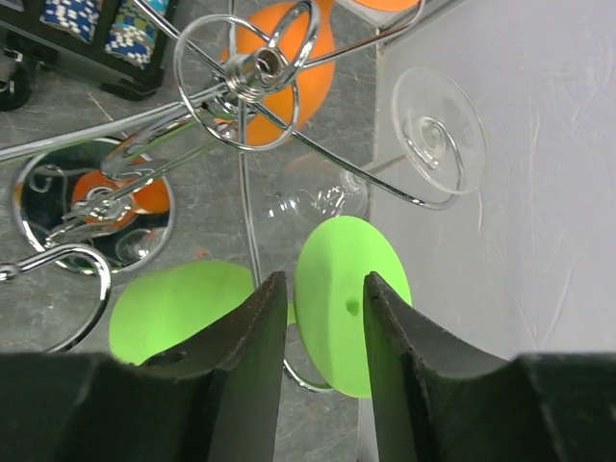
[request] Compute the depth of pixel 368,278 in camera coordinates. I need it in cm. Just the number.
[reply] 13.5
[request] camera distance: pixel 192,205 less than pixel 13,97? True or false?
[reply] False
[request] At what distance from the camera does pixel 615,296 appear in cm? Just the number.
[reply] 38.8
